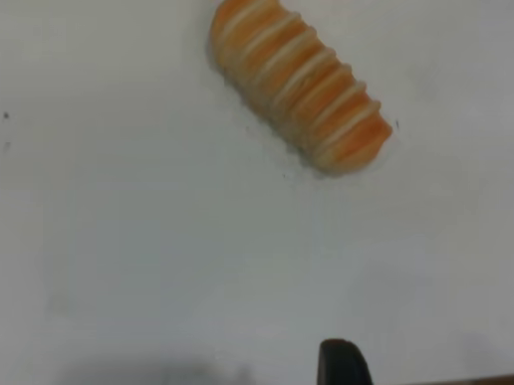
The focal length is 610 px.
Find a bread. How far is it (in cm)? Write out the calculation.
Pixel: (291, 79)
Edge pixels: (261, 116), (331, 48)
Apparent size = √((331 − 261)² + (116 − 48)²) = 98 px
Physical size ≈ 6.3 cm
Distance from the camera = focal length × physical size / apparent size = 610 × 6.3 / 98 = 39.2 cm
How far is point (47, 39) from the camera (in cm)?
42.8
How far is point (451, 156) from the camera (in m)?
0.441
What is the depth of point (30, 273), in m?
0.397
